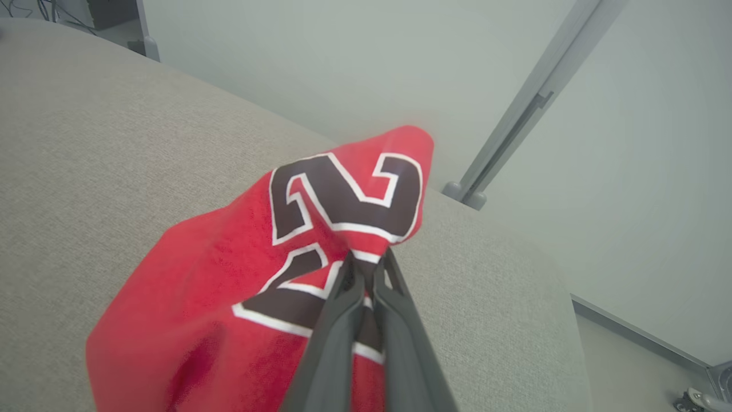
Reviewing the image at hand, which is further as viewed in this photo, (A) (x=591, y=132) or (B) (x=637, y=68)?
(A) (x=591, y=132)

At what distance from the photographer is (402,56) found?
23.20 inches

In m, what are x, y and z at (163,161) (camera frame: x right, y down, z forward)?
(-0.221, -0.073, 0.305)

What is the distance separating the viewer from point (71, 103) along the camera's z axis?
1.077 ft

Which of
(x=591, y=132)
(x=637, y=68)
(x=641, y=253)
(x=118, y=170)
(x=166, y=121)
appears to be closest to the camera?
(x=118, y=170)

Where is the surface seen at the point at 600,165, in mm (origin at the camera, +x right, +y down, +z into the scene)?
(504, -133, 590)

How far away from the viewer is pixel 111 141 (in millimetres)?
304

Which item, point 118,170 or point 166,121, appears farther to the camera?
point 166,121

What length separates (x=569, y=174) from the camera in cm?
62.3

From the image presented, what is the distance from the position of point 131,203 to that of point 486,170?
67.1 cm

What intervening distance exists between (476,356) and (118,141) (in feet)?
1.445

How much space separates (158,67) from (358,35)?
0.382 m

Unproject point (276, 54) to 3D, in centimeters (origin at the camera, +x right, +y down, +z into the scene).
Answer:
(-21.4, -41.8, 67.4)

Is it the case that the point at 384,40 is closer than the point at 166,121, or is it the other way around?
the point at 166,121

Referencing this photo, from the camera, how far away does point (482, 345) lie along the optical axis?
27.8 cm

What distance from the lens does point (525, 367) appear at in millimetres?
278

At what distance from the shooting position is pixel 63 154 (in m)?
0.274

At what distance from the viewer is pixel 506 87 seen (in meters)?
0.562

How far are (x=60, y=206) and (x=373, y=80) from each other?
583mm

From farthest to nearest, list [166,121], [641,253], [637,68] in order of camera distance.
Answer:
[641,253] > [637,68] > [166,121]

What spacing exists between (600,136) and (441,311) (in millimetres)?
553

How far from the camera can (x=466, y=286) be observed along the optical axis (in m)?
0.323

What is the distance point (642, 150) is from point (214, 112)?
0.789 metres
